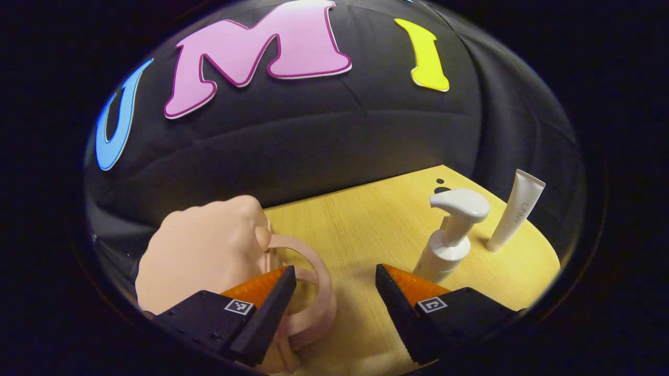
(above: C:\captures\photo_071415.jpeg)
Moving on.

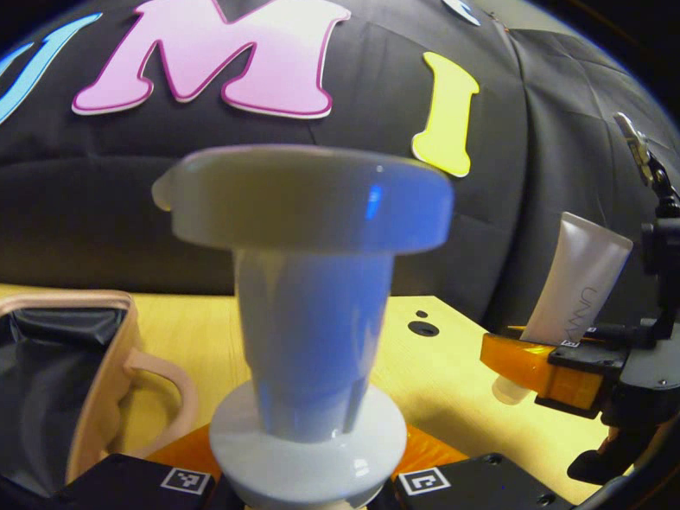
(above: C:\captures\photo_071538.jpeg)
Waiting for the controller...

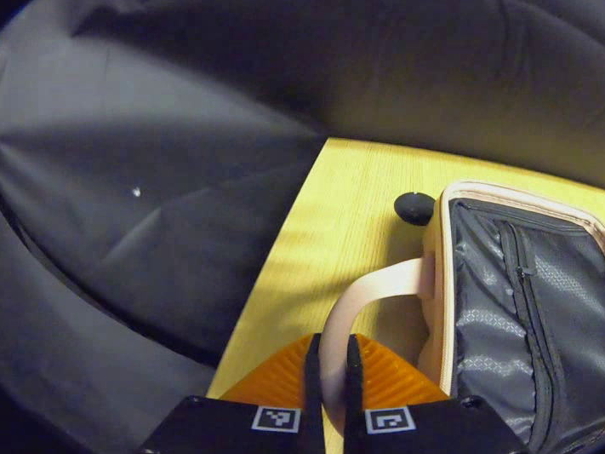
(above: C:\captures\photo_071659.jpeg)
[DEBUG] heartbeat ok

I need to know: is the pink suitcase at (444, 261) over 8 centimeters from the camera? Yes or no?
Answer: yes
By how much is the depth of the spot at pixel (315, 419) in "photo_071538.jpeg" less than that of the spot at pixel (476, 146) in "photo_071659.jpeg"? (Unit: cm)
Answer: 24.5 centimeters
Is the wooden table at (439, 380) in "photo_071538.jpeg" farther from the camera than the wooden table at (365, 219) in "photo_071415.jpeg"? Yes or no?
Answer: no
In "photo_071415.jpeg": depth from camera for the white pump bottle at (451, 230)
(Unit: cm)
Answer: approx. 12.8 centimeters
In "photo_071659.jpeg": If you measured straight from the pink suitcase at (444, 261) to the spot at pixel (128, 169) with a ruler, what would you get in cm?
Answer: approx. 36.8 centimeters
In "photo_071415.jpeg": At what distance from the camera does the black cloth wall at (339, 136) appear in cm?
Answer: approx. 35.2 centimeters
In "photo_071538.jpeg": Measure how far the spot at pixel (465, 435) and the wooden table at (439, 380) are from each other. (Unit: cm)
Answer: approx. 10.2 centimeters
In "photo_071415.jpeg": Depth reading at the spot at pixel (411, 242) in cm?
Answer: approx. 29.3 centimeters
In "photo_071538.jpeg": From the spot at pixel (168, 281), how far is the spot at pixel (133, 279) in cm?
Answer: approx. 6.4 centimeters
